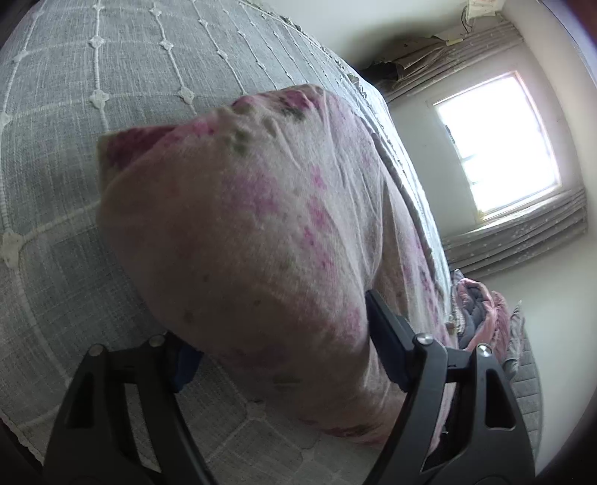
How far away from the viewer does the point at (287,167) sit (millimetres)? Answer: Approximately 81 millimetres.
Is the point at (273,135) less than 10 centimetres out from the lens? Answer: Yes.
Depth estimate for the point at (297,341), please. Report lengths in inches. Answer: Approximately 3 inches.
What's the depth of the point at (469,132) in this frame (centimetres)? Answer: Approximately 178 centimetres.
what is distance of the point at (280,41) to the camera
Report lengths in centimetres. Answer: Approximately 33 centimetres.
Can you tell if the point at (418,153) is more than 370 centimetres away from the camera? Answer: No.
